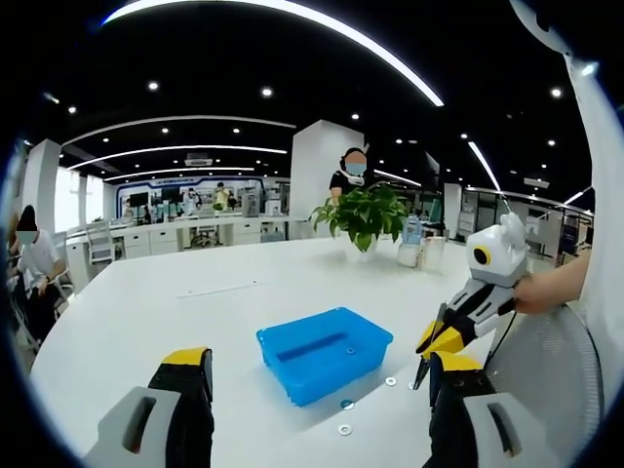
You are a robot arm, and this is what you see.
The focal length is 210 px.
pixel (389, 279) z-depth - 0.66 metres
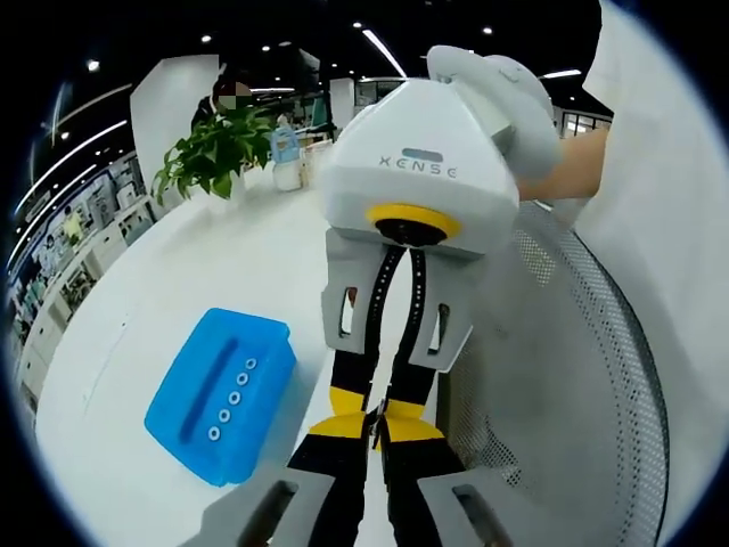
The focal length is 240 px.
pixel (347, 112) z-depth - 4.36 metres
